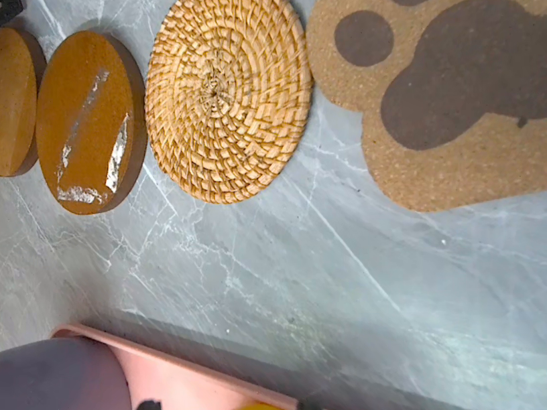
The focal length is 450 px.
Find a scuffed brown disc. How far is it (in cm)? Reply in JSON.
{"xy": [92, 141], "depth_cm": 27.9}
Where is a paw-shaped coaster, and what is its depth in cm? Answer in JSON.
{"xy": [495, 57], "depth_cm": 14.8}
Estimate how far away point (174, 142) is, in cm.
24.4
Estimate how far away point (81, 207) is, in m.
0.289
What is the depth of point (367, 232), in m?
0.183
